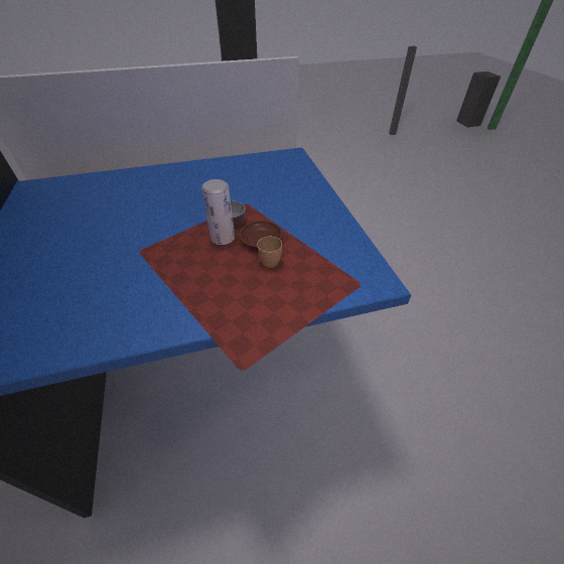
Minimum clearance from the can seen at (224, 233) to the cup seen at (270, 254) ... 8.2 centimetres
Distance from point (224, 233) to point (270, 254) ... 12.7 centimetres
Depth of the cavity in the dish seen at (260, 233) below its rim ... 1.4 centimetres
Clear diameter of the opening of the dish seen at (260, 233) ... 8.7 centimetres
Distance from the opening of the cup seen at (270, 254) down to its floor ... 4.2 centimetres
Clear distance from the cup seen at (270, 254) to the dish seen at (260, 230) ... 1.1 centimetres
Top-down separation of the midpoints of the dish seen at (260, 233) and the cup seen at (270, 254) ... 8.1 centimetres
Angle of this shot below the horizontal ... 46 degrees
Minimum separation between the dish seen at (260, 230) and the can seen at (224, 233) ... 1.1 centimetres
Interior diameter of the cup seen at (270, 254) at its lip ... 4.7 centimetres
